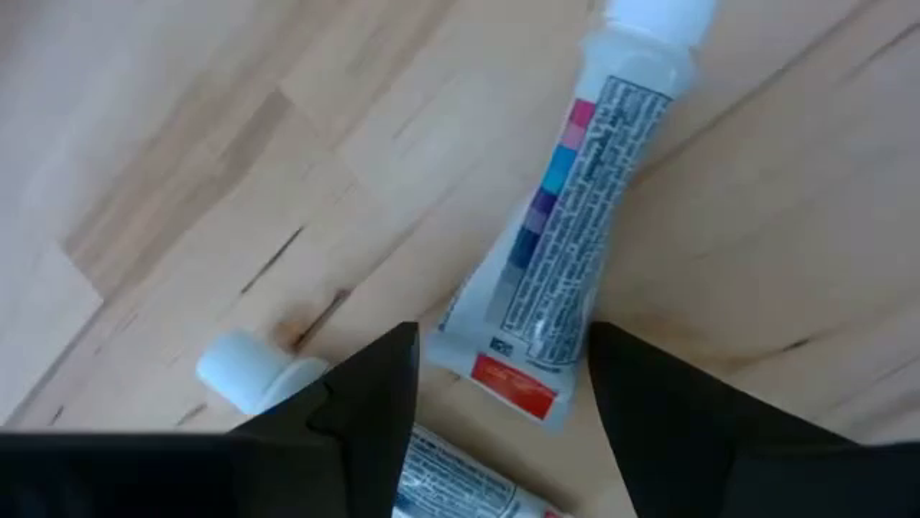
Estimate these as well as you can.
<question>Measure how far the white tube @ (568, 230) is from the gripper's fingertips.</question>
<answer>around 0.035 metres</answer>
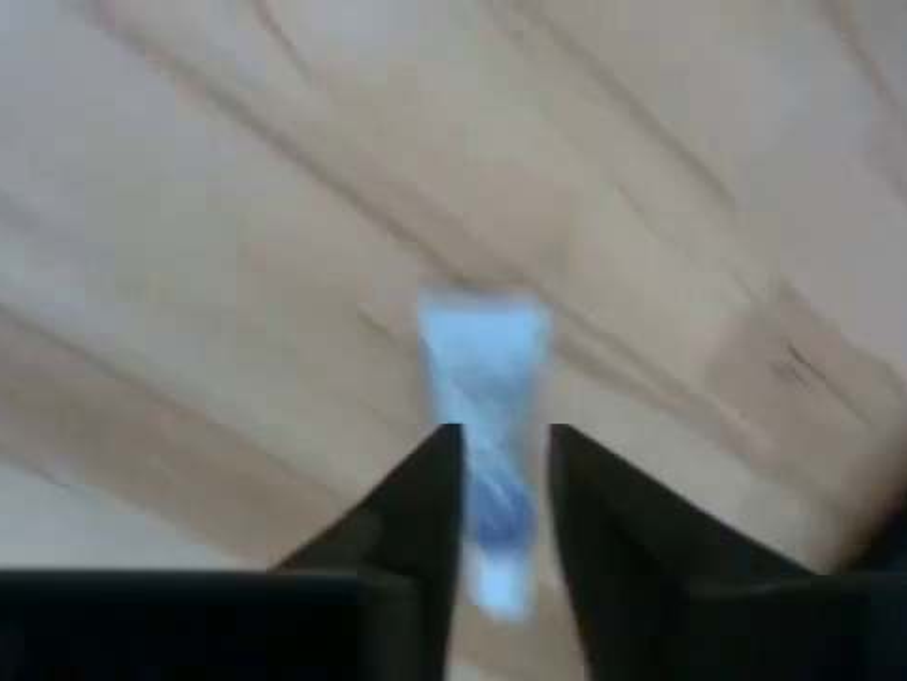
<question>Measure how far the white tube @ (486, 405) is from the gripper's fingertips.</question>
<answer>around 0.085 metres</answer>
